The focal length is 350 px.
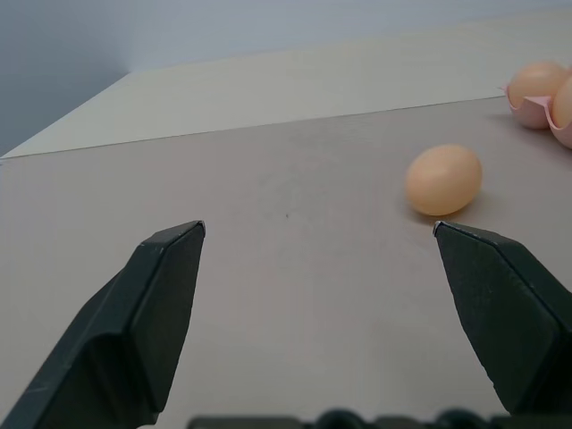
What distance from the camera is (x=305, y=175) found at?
26.5 cm

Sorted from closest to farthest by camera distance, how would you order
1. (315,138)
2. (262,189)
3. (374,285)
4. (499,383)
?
(499,383)
(374,285)
(262,189)
(315,138)

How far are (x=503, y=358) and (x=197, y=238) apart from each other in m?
0.08

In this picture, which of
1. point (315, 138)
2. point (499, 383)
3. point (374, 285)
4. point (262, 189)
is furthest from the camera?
point (315, 138)

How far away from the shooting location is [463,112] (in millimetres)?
313

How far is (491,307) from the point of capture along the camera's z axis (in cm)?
7.6

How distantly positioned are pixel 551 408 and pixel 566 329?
0.02m

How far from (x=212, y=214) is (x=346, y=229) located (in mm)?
91

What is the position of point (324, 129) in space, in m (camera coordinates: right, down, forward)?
(0.038, -0.081, 0.330)

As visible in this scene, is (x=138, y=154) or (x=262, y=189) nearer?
(x=262, y=189)

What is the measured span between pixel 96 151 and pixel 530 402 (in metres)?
0.41

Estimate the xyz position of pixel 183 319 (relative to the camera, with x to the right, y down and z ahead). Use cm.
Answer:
(-2.4, 2.4, 8.2)

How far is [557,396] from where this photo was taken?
0.202 ft

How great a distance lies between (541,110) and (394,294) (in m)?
0.20

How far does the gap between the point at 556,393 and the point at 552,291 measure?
0.02 m

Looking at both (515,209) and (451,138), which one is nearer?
(515,209)

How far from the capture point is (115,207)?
0.26 metres

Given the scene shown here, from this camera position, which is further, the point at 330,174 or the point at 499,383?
the point at 330,174

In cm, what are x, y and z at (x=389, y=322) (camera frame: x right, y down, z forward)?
(4.2, 4.3, 14.1)

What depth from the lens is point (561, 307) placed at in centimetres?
6.1

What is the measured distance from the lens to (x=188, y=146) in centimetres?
34.5

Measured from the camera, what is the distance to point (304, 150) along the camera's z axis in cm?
29.9

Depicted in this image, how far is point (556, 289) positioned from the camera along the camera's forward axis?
6.4 centimetres
